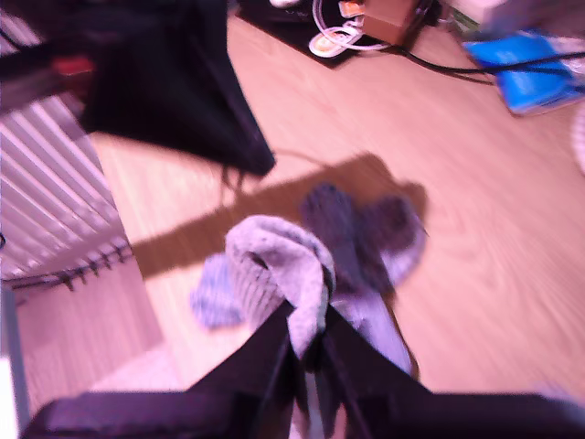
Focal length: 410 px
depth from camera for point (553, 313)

Close to 334 millimeters.

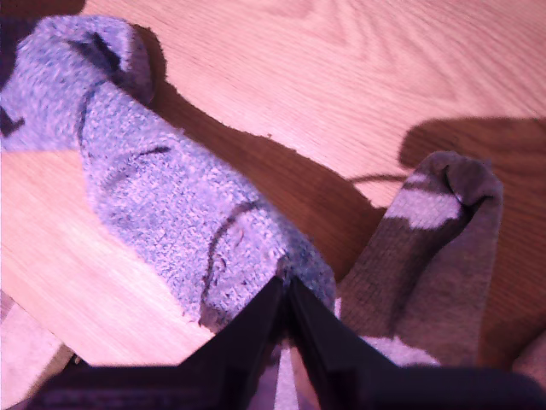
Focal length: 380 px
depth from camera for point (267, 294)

Close to 115 millimeters.

